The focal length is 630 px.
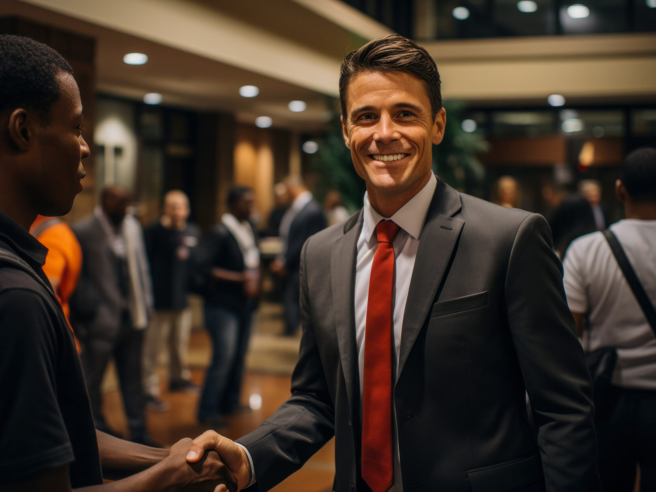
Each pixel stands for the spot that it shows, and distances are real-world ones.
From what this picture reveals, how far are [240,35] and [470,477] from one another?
6543mm

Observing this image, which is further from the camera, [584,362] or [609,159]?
[609,159]

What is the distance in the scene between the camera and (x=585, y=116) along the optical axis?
37.6ft

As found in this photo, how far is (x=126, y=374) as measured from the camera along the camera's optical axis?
15.8ft

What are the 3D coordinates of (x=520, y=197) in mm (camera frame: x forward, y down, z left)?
(11278, -863, -3456)

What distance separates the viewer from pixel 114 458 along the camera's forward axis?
59.0 inches

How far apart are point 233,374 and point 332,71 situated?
5498 mm

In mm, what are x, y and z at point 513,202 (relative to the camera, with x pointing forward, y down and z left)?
(6380, -444, -1877)

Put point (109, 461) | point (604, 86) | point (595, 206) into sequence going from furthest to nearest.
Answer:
point (604, 86)
point (595, 206)
point (109, 461)

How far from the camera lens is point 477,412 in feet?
4.97

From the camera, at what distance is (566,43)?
401 inches

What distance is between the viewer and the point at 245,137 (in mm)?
13048

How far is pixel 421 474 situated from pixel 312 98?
28.8 ft

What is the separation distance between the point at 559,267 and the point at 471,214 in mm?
257

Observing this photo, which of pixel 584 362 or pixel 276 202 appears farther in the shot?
pixel 276 202

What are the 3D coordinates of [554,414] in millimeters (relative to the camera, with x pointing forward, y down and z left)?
(1499, 401, -540)

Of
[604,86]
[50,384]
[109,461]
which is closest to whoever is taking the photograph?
[50,384]

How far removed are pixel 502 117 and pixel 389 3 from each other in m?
3.00

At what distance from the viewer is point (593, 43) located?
1011 cm

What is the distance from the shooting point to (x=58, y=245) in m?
3.65

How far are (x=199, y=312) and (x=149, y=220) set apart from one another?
5.84ft

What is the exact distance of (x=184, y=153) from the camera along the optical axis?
11.4 meters

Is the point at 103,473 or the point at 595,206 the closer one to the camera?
the point at 103,473
